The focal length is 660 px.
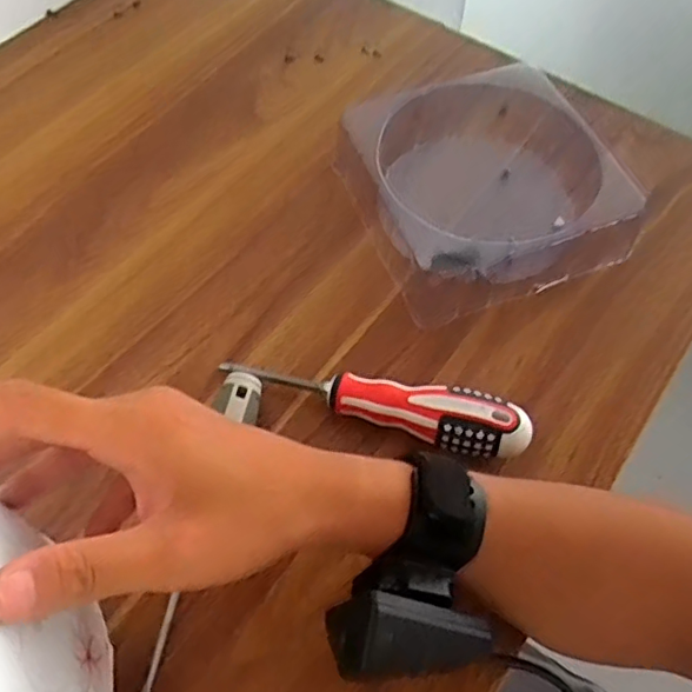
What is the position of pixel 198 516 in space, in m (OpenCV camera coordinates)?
(-0.052, 0.060, 0.235)

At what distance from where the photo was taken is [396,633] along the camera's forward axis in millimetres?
266

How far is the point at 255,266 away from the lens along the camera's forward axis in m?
0.469

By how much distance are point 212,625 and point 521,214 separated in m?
0.366

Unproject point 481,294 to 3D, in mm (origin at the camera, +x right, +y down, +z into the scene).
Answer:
(94, -35, 456)

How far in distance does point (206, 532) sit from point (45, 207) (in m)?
0.344

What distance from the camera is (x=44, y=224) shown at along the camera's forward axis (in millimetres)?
476

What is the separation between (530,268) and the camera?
454 millimetres

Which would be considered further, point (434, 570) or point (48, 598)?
point (434, 570)

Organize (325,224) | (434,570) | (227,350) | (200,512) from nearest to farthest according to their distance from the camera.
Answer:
(200,512) → (434,570) → (227,350) → (325,224)

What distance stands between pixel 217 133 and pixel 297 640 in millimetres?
385

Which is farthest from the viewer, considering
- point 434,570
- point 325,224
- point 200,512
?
point 325,224

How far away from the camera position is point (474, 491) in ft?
0.954

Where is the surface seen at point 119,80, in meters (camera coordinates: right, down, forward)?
(-0.191, -0.224, 0.557)

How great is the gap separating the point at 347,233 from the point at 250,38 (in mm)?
252

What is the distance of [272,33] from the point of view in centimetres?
60.8

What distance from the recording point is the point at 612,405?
16.37 inches

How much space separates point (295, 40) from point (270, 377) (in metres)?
0.360

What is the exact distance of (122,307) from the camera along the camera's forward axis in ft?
1.464

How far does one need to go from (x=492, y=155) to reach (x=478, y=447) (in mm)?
265

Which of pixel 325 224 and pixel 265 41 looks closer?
pixel 325 224

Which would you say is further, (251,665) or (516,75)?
(516,75)

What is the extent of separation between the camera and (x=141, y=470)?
23.8 cm
